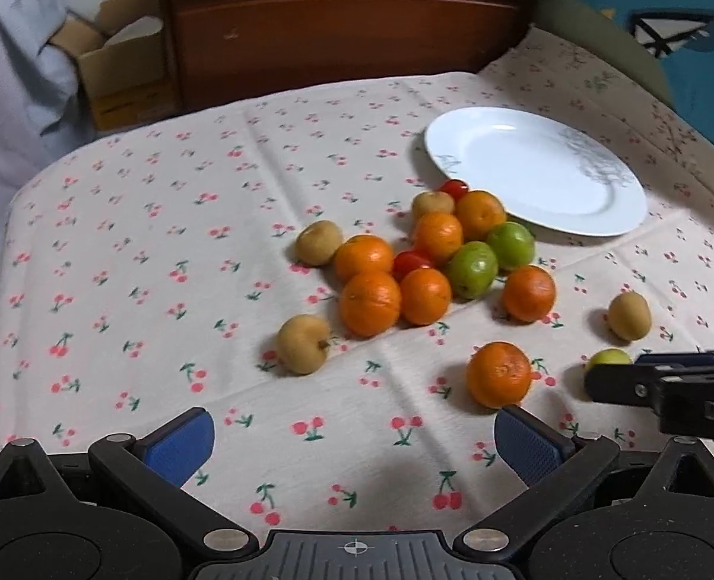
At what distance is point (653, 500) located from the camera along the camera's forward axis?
6.0cm

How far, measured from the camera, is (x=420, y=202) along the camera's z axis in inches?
11.09

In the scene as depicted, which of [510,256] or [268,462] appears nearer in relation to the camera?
[268,462]

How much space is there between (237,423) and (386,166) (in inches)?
9.38

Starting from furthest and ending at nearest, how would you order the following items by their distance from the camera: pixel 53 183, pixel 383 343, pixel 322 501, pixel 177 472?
pixel 53 183 > pixel 383 343 > pixel 322 501 > pixel 177 472

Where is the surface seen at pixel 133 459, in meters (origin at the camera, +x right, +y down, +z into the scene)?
(-0.049, 0.037, 0.083)

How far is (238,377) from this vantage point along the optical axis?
8.33 inches

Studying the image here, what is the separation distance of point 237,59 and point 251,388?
394mm

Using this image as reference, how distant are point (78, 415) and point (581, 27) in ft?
1.973

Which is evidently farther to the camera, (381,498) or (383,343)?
(383,343)

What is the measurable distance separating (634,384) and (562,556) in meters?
0.139

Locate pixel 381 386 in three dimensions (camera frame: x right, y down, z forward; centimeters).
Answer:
(1.2, 4.7, 21.0)

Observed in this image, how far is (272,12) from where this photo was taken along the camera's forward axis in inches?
16.01

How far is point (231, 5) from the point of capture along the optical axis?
38.8 centimetres

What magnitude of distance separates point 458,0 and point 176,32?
330mm

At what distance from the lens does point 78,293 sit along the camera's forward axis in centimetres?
24.3

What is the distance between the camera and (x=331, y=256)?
257 millimetres

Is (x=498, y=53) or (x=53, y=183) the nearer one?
(x=53, y=183)

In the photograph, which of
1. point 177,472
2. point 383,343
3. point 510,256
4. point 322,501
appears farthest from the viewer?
point 510,256

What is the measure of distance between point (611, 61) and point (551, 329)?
360 millimetres

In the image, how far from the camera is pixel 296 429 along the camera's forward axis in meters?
0.194

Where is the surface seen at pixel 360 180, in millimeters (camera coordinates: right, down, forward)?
(3, -84, 334)

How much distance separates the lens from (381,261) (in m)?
0.244
